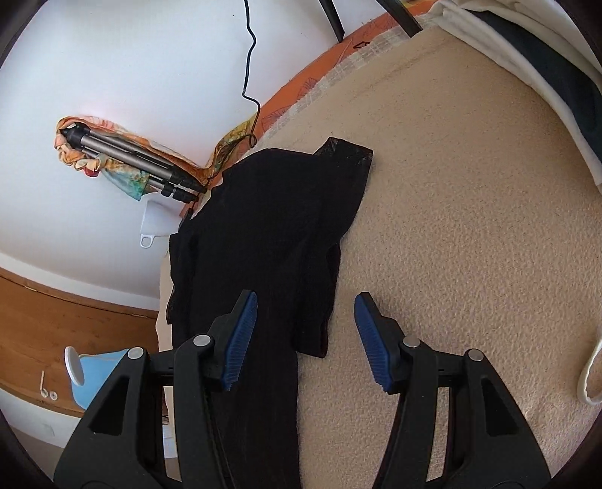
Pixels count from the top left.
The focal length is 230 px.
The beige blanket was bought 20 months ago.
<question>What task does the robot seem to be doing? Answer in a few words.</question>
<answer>Handling or folding a black garment</answer>
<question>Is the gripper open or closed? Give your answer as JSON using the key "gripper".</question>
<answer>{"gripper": "open"}</answer>
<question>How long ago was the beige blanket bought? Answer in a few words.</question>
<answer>20 months ago</answer>
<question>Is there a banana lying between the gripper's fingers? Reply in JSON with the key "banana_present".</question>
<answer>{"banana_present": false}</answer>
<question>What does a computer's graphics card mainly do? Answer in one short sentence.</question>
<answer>It produces the images shown on the screen.</answer>
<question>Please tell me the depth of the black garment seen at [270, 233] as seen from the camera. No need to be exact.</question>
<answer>Approximately 18cm.</answer>
